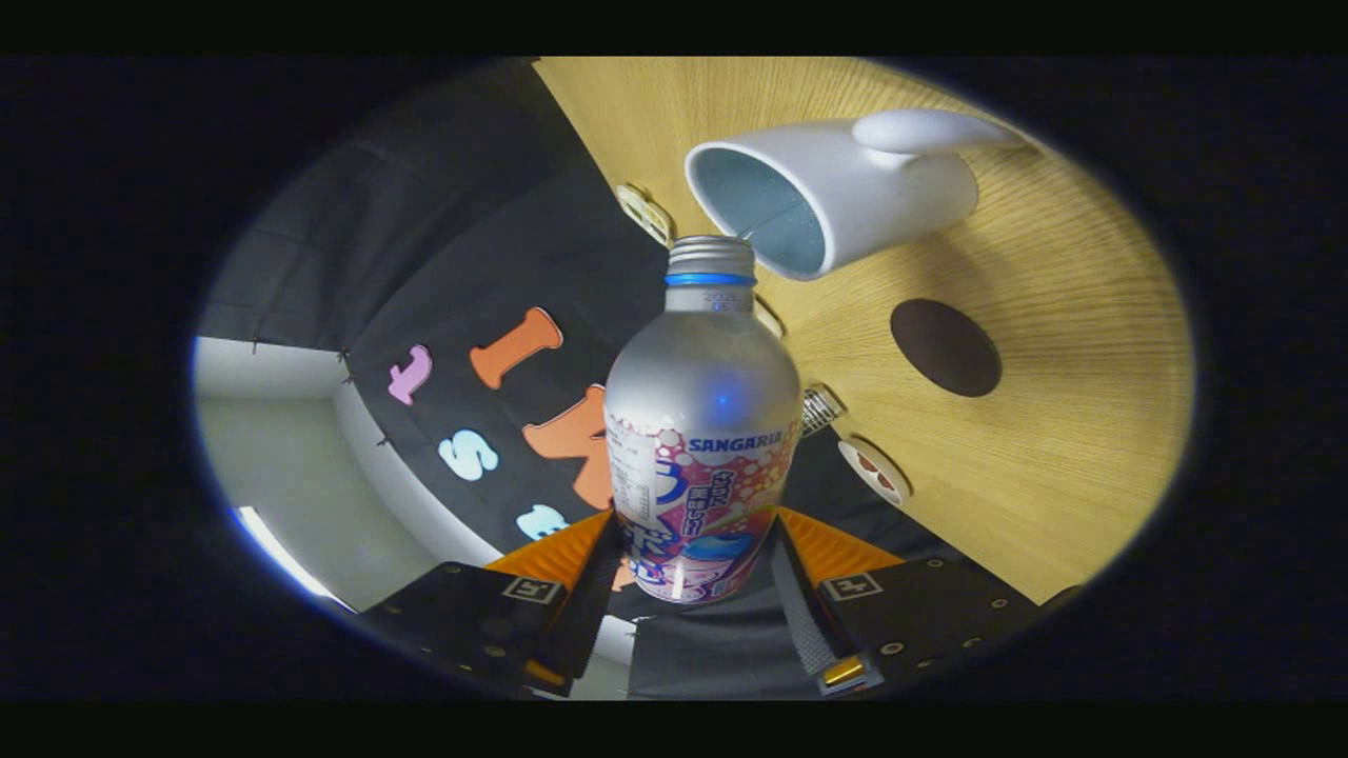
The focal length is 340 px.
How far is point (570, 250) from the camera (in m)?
0.79
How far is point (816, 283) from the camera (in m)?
0.30
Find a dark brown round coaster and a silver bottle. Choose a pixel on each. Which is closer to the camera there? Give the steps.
Dark brown round coaster: at (945, 348), depth: about 18.6 cm
Silver bottle: at (701, 422), depth: about 8.8 cm
Compare the depths: 8.8 < 18.6
Closer: silver bottle
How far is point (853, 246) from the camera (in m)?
0.08
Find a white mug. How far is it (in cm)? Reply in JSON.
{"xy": [844, 190], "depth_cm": 6.7}
